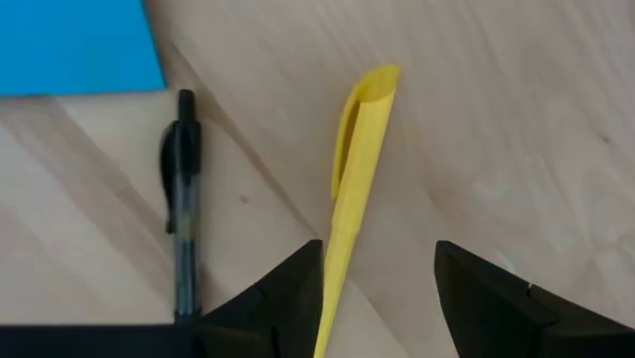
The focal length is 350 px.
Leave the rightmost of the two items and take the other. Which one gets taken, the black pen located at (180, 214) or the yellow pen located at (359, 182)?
the black pen
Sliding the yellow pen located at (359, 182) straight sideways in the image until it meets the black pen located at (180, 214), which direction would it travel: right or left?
left
